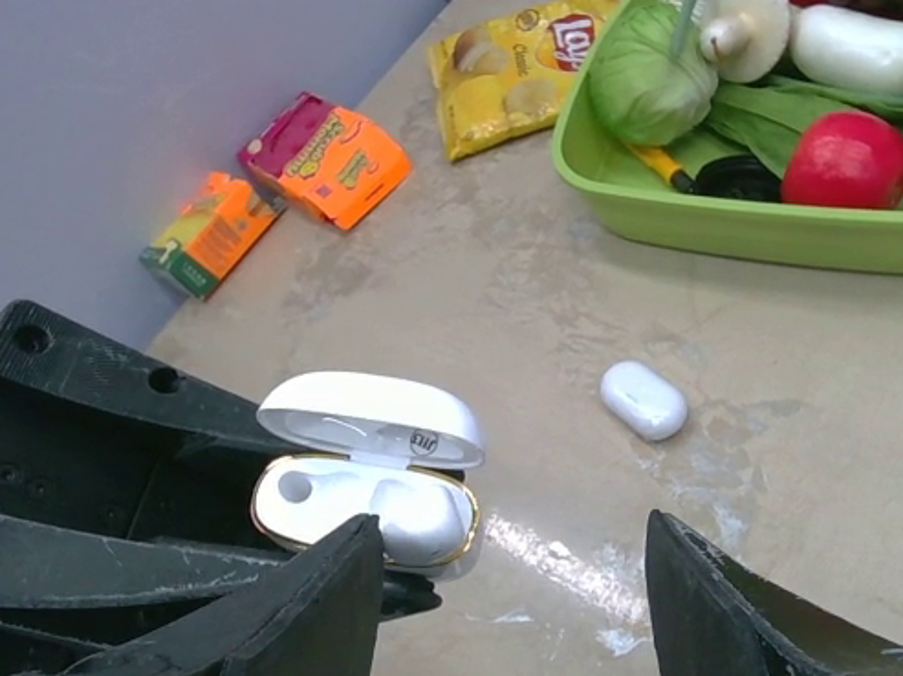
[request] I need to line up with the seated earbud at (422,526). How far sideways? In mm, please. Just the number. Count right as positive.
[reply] -20
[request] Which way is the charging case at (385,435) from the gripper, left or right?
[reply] left
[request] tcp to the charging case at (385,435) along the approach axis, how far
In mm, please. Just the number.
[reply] 22
